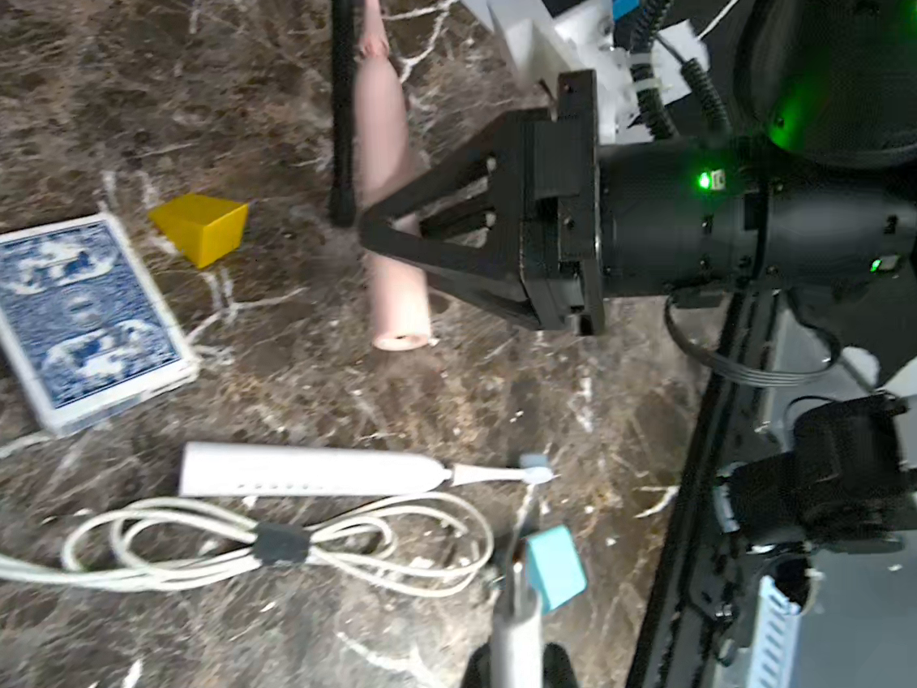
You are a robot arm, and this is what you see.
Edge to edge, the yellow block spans 3.8 cm.
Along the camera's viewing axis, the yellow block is 29.2 cm out.
